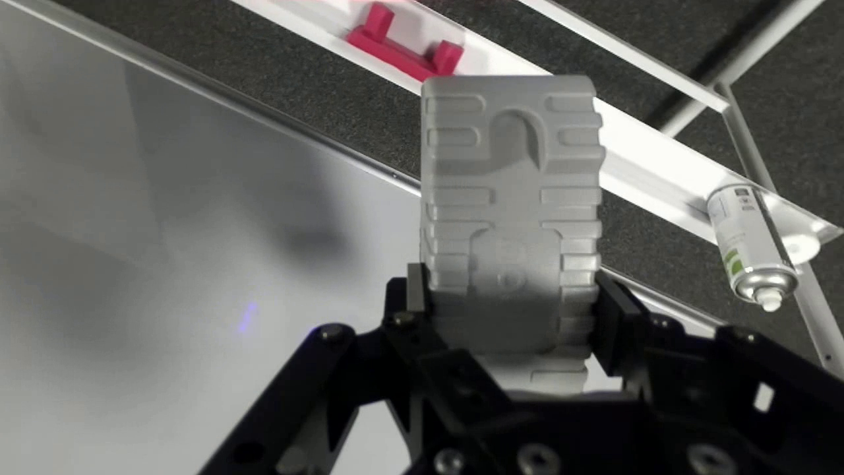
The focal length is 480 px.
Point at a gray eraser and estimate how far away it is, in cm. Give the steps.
Location: (514, 198)
Opposite edges: (511, 354), (513, 76)
Size in the image = √((513 − 511)² + (354 − 76)²) = 278 px
Physical size ≈ 8.6 cm
Distance = focal length × physical size ÷ size in the image = 480 × 8.6 ÷ 278 = 14.8 cm
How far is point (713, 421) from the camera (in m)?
0.086
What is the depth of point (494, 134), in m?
0.145
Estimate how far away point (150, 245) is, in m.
0.445
